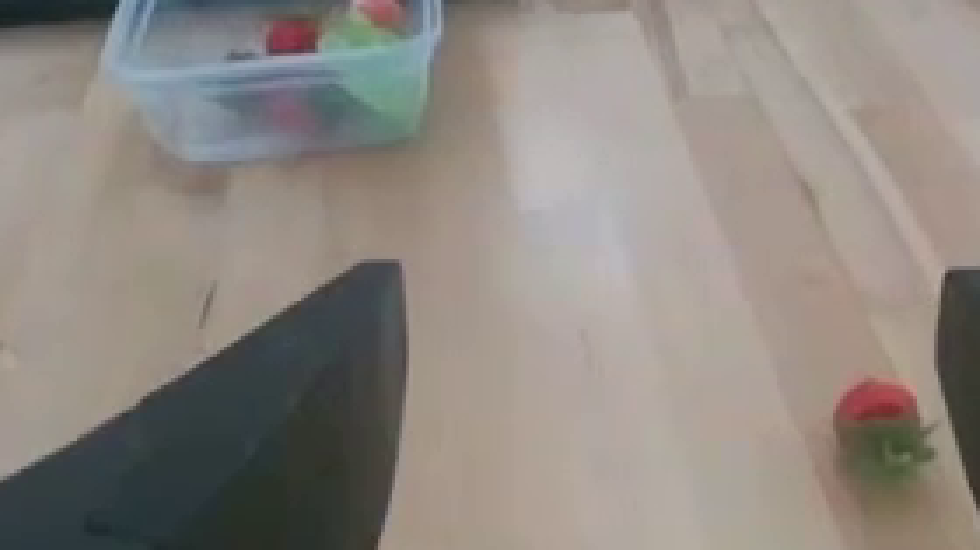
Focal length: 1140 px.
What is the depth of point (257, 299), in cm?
52.2
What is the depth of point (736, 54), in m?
0.682
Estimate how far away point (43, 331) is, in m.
0.510
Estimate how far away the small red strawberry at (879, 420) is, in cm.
40.7
